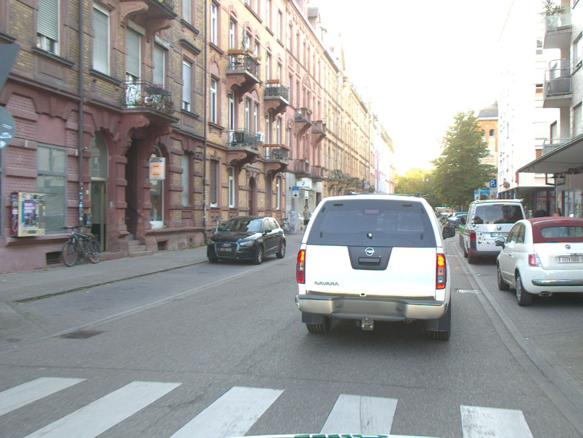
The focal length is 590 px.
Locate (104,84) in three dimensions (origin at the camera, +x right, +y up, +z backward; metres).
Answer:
(-5.67, 3.89, -18.01)

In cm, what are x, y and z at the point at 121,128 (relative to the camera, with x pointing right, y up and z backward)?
(-544, 275, -1895)

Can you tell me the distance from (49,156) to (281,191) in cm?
2431

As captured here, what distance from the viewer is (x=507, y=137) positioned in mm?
52032

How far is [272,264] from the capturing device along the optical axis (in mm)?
18034

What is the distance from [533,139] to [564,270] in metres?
37.2

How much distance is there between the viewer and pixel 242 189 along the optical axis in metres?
31.3

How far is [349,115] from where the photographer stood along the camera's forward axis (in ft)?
231

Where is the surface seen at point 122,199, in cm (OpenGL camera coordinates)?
(-542, 59, -1908)

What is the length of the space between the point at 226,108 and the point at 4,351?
74.9 ft

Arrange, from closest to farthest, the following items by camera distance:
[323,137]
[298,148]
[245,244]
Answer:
1. [245,244]
2. [298,148]
3. [323,137]

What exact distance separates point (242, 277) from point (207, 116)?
13.4 m

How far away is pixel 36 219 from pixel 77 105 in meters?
3.80

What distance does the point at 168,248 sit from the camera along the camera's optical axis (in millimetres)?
22137

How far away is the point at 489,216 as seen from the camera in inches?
725

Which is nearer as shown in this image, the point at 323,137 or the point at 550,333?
the point at 550,333

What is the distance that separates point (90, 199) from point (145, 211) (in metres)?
3.42

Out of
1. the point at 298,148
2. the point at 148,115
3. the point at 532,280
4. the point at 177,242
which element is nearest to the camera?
the point at 532,280

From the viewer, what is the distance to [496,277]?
14572 millimetres

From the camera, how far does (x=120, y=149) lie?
748 inches

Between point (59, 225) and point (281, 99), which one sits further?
point (281, 99)

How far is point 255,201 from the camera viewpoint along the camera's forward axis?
3394 cm
